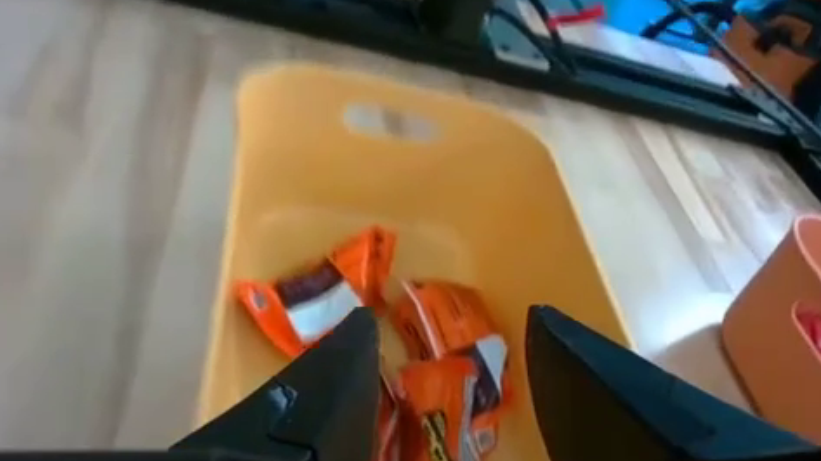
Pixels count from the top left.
fingertip distance (the orange candy bar seen at [299, 305]) = 14.1 centimetres.
